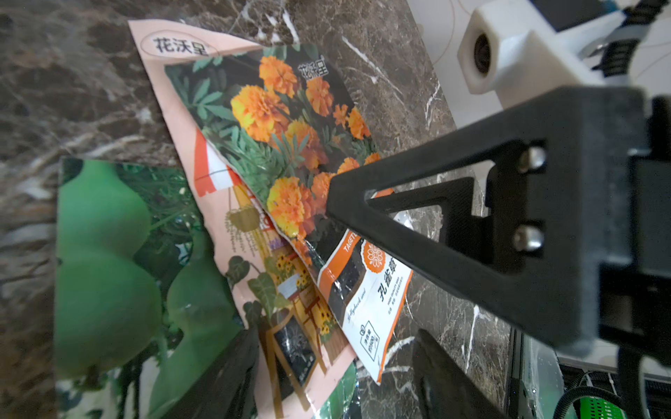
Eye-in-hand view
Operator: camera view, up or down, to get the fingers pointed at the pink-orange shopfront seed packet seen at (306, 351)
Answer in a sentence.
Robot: Shift down, then it points at the pink-orange shopfront seed packet seen at (306, 351).
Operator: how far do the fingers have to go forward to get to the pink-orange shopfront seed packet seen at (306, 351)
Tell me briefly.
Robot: 1.0 cm from the fingertips.
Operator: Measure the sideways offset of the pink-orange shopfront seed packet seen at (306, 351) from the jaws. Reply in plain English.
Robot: 1.3 cm to the left to line up with the pink-orange shopfront seed packet seen at (306, 351).
